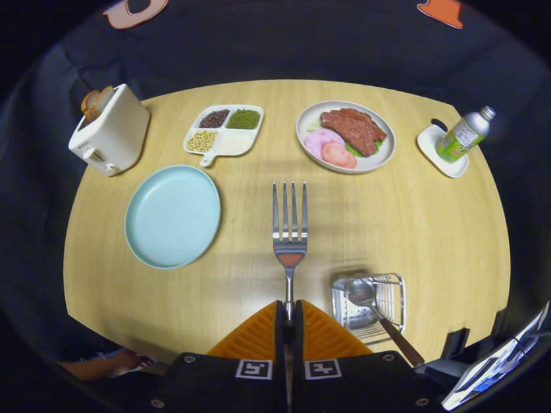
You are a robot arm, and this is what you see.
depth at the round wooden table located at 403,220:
334 mm
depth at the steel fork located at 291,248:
158 mm
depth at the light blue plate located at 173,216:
365 mm
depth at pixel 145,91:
624 mm
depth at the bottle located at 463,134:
282 mm
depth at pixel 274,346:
81 mm
